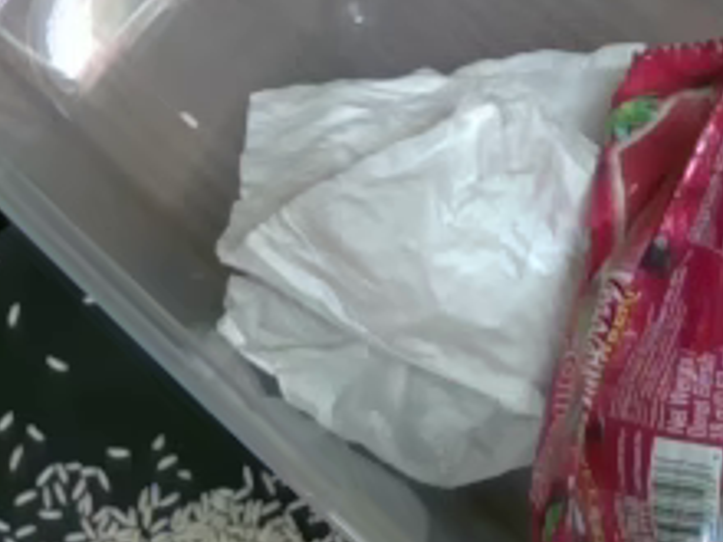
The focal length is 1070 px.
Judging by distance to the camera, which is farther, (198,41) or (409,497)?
(198,41)

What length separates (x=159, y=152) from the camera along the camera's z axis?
311 millimetres

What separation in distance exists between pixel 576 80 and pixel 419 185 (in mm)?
59

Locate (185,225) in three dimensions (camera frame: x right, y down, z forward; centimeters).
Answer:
(-4.9, -1.3, 30.6)

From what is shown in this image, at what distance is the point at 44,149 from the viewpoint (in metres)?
0.300

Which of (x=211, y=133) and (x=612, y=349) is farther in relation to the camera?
(x=211, y=133)

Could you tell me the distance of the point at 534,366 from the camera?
0.236m

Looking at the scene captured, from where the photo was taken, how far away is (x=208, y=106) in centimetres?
31.3

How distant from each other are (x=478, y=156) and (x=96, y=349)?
0.132 m

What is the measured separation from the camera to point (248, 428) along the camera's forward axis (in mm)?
205

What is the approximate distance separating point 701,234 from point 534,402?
0.051 metres

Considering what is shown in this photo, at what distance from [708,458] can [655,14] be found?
0.425 ft

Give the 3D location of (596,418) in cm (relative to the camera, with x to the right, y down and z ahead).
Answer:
(5.0, 3.1, 22.3)

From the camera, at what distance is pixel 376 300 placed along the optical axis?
0.768ft

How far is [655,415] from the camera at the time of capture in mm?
237

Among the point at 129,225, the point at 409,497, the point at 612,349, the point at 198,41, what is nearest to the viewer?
the point at 612,349

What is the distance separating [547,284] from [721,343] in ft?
0.138

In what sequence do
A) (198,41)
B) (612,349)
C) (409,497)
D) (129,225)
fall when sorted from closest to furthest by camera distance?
1. (612,349)
2. (409,497)
3. (129,225)
4. (198,41)

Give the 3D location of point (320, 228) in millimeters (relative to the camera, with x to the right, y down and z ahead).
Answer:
(-9, -9, 235)

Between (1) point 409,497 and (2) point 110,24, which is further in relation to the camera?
(2) point 110,24

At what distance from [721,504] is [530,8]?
0.148m

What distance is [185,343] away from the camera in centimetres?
20.9

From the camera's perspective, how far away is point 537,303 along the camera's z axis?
239mm
